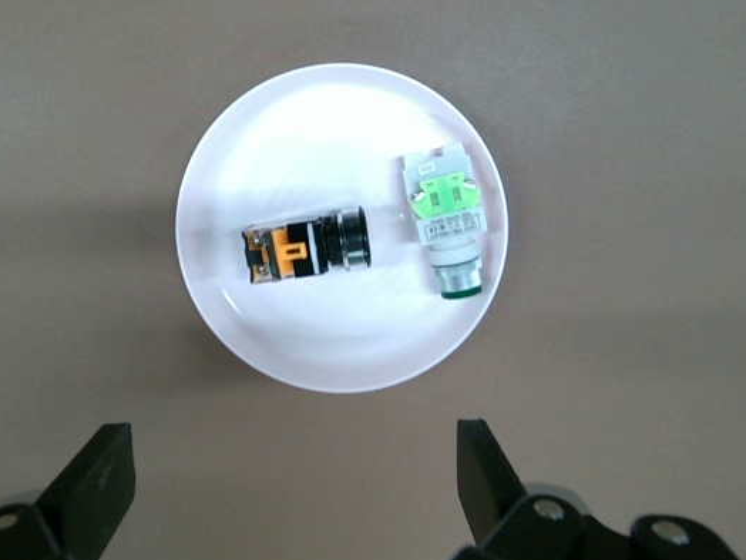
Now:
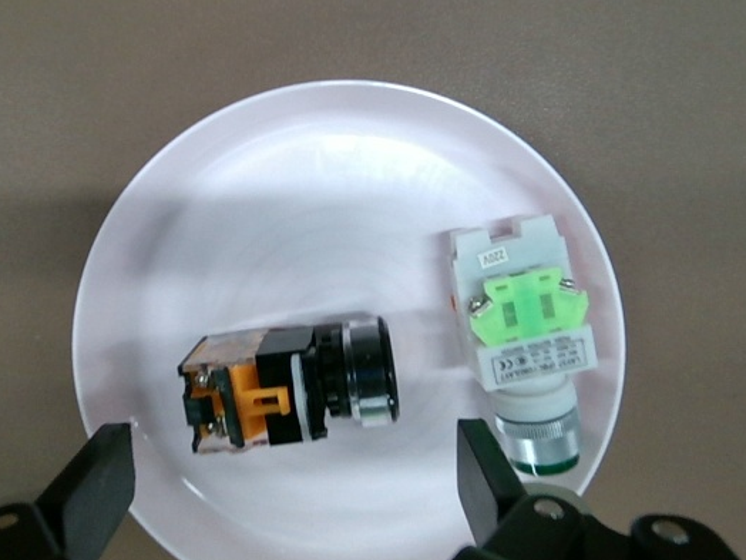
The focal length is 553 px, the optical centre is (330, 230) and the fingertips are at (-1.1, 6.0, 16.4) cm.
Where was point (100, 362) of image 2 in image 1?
[191, 240]
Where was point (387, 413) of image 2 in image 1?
[364, 261]
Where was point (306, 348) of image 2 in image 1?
[316, 220]
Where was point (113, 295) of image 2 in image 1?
[198, 199]
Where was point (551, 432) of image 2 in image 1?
[461, 270]
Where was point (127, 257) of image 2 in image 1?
[207, 175]
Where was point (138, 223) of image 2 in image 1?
[213, 154]
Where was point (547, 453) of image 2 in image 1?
[460, 283]
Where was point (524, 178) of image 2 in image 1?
[447, 121]
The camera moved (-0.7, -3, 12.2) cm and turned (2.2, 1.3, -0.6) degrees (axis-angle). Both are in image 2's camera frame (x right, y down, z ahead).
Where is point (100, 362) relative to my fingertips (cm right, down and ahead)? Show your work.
In image 1: (191, 240)
Lens distortion: small
Without the rotation = (191, 240) rotated by (-2.2, -1.3, 0.6) degrees = (177, 260)
Disparity in y = 260 - 362 = -102 px
Pixels from centre = 260 - 230 = 30 px
Depth = (focal length * move down - pixels from centre * move ahead) / disparity = (553 * (-3) - 30 * 12.2) / (-102) = (-1659 - 366) / (-102) = -2025 / (-102) = 19.9 cm
Right of the camera = (x - centre x) * depth / focal length = (100 - 330) * 19.9 / 553 = -8.3 cm
Down from the camera = (y - centre y) * depth / focal length = (362 - 230) * 19.9 / 553 = 4.8 cm
Offset = (right, down, depth) - fingertips = (-8.3, 4.8, 19.9) - (-1.1, 6.0, 16.4) = (-7.2, -1.2, 3.5) cm
Would the fingertips close on that exact spot? no
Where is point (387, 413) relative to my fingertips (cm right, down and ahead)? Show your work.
In image 1: (364, 261)
Lens distortion: small
Without the rotation = (364, 261) rotated by (-2.2, -1.3, 0.6) degrees = (351, 283)
Disparity in y = 283 - 413 = -130 px
Pixels from centre = 283 - 230 = 53 px
Depth = (focal length * move down - pixels from centre * move ahead) / disparity = (553 * (-3) - 53 * 12.2) / (-130) = (-1659 - 646.6) / (-130) = -2305.6 / (-130) = 17.7 cm
Right of the camera = (x - centre x) * depth / focal length = (387 - 330) * 17.7 / 553 = 1.8 cm
Down from the camera = (y - centre y) * depth / focal length = (413 - 230) * 17.7 / 553 = 5.9 cm
Offset = (right, down, depth) - fingertips = (1.8, 5.9, 17.7) - (-1.1, 6.0, 16.4) = (2.9, -0.1, 1.3) cm
Would the fingertips close on that exact spot? maybe
